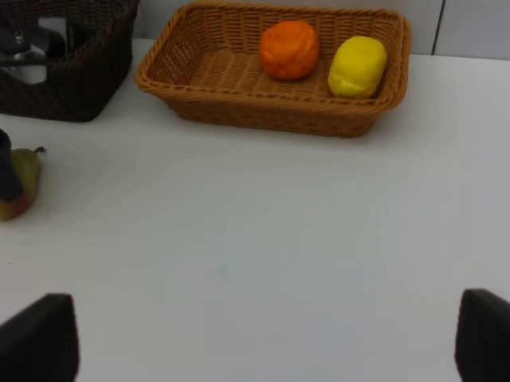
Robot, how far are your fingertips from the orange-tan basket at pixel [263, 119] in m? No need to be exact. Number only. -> 0.44
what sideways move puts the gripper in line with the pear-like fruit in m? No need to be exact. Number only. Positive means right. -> -0.23
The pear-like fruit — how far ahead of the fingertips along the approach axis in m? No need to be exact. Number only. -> 0.34
